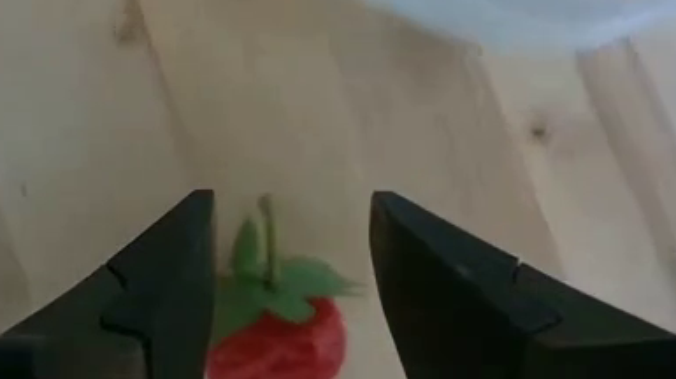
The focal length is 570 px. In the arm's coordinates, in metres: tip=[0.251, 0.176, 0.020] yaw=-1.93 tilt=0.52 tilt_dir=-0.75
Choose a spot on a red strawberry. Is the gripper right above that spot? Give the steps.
Red strawberry: pixel (280, 343)
Going straight down, the gripper lands at: (261, 206)
Error right in the image: about 0.000 m
Error up in the image: about -0.029 m
Image right, in the arm's axes = (cos(yaw), sin(yaw)) = (cos(-1.93), sin(-1.93)) = (-0.352, -0.936)
Image up, in the arm's axes = (-sin(yaw), cos(yaw)) = (0.936, -0.352)
Move = error right * image right + error up * image up = 0.000 * (-0.352, -0.936) + (-0.029) * (0.936, -0.352) = (-0.027, 0.010) m
Goal = tip + move = (0.251, 0.176) + (-0.027, 0.010) = (0.224, 0.186) m
Length of the move = sqrt((-0.027)^2 + 0.010^2) = 0.029 m
Lined up (within 0.02 m)? 0.029 >= 0.02, so no
